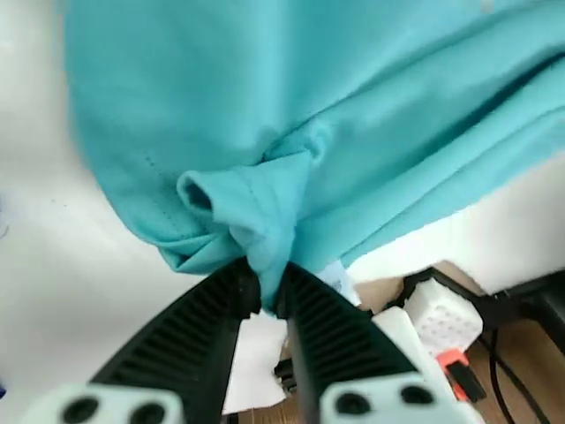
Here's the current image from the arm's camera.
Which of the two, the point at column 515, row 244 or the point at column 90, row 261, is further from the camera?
the point at column 515, row 244

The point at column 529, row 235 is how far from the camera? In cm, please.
about 21.8 cm

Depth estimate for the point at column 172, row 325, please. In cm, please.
about 9.6 cm

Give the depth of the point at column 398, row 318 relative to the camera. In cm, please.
about 20.9 cm

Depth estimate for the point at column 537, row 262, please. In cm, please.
about 23.6 cm

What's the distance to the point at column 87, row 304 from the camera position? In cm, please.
about 18.7 cm

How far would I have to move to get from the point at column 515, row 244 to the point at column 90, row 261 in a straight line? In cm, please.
about 21.6 cm

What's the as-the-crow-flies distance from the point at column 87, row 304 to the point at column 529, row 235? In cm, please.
about 22.9 cm

